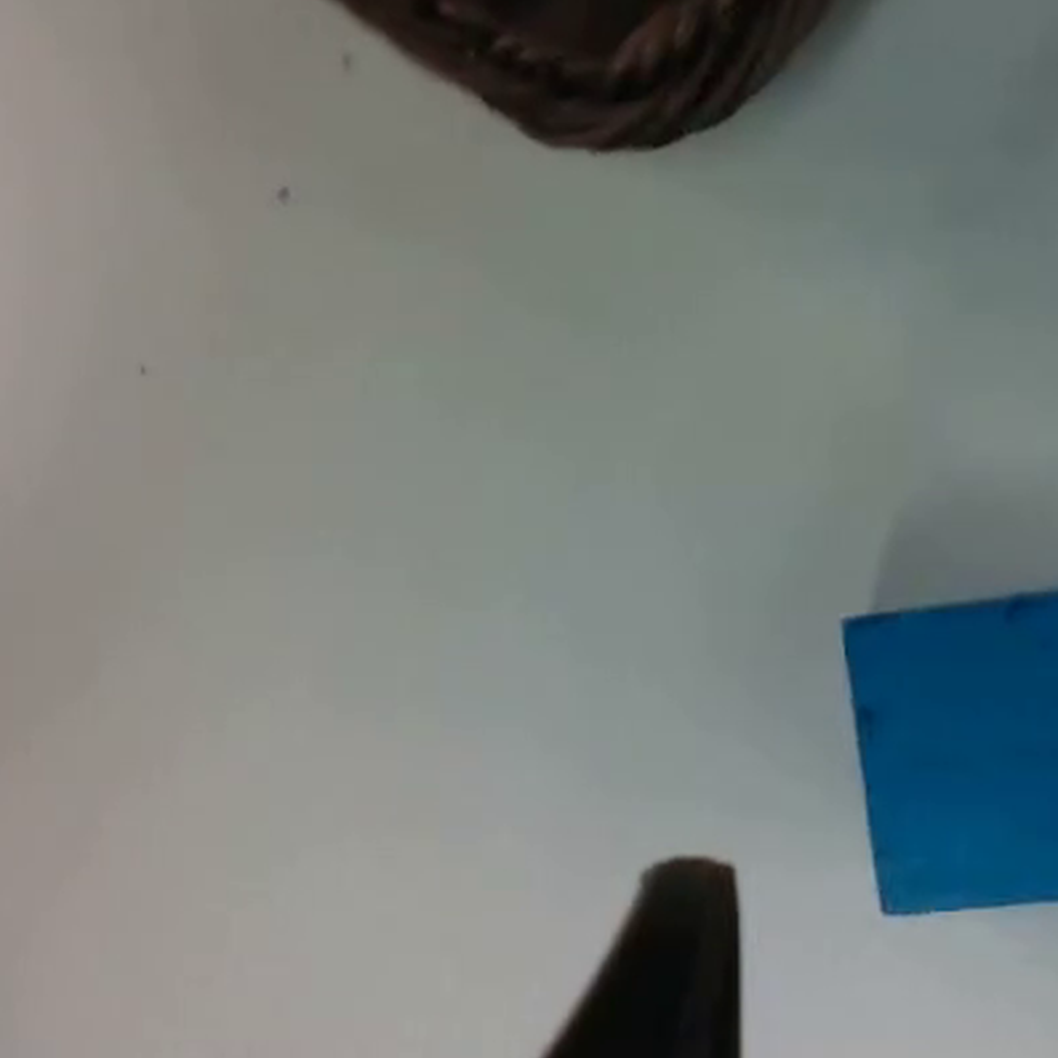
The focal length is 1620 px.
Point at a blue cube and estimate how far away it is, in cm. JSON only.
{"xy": [1014, 736], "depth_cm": 26.1}
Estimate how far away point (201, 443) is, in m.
0.341
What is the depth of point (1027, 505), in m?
0.310
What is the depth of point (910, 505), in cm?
31.4
